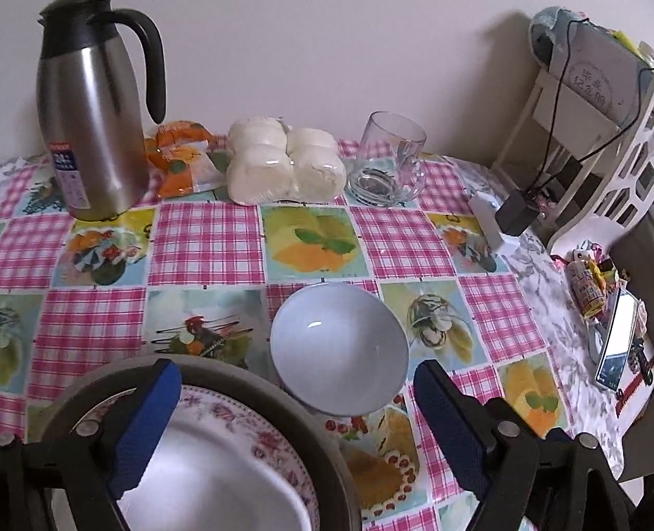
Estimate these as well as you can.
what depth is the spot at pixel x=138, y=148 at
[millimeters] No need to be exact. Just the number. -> 313
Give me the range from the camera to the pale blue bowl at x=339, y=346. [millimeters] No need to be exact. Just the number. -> 279
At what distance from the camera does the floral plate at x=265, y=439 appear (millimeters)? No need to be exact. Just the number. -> 184
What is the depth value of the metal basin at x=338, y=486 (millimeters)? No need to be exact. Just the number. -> 167
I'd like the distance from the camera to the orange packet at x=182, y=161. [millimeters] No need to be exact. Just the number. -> 345
